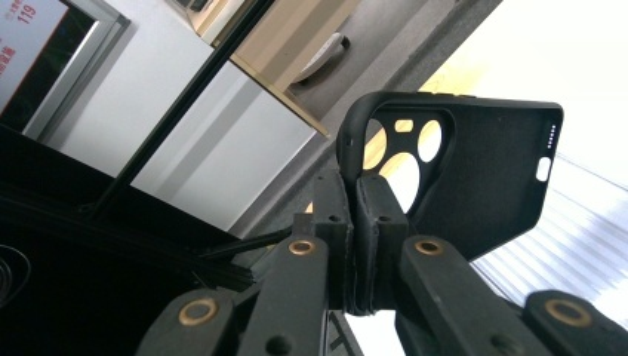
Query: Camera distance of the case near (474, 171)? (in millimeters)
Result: 163 mm
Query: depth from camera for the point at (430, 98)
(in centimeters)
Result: 12.2 cm
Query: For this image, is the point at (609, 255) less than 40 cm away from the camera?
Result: yes
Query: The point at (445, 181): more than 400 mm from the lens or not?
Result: no
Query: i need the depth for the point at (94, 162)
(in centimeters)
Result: 123.0 cm
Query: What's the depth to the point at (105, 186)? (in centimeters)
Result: 106.4 cm
